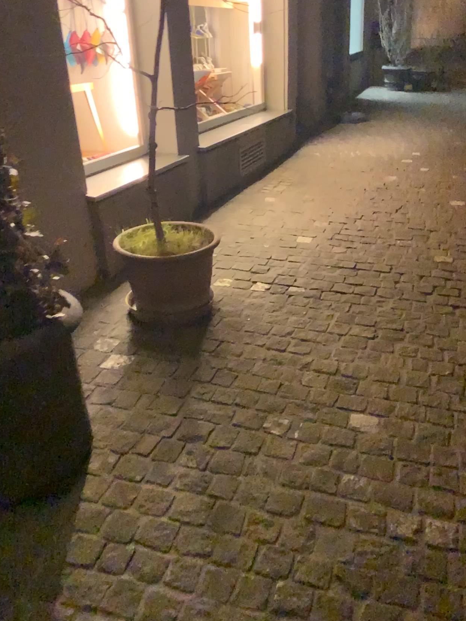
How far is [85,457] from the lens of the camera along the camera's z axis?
75.4 inches

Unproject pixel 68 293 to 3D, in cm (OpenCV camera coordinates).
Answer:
(-71, -7, 258)

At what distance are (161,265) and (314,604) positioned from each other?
4.98ft

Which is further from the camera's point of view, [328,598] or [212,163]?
[212,163]

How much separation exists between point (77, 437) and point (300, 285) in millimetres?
1582

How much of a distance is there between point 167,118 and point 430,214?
6.21 ft

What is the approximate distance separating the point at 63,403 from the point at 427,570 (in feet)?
3.68

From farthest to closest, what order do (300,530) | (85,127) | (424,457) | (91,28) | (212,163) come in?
1. (212,163)
2. (85,127)
3. (91,28)
4. (424,457)
5. (300,530)

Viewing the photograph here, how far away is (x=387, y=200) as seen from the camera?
4393 millimetres

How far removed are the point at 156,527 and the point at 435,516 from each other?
2.60 feet

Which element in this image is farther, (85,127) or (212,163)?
(212,163)

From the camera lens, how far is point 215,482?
6.03 ft

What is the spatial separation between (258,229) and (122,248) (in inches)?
58.2

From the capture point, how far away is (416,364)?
2407 mm

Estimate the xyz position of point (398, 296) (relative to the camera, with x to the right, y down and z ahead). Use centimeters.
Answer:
(83, -7, 297)

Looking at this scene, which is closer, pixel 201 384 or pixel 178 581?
pixel 178 581

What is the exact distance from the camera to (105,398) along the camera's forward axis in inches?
88.2

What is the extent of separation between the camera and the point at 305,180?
4.89m

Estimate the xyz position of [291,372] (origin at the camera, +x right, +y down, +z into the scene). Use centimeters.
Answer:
(23, 25, 237)

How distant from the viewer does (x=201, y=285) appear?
9.02 feet

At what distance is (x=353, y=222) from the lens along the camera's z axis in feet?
13.1

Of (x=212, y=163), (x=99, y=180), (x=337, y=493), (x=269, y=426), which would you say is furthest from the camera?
(x=212, y=163)

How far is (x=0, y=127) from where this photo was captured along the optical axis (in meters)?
2.47
